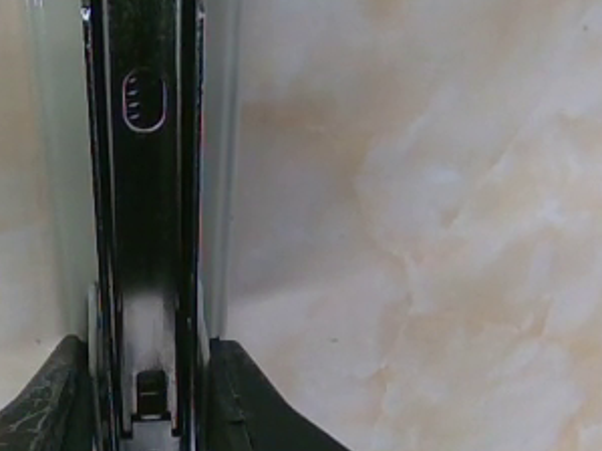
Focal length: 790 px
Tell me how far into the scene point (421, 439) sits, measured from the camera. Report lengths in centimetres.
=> 21.9 cm
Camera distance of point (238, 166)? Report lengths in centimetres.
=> 15.2 cm
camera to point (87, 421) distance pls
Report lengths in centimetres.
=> 9.6 cm
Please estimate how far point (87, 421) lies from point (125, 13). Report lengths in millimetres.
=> 57 mm
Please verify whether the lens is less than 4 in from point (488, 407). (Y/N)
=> N
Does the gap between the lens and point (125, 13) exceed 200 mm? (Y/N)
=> N
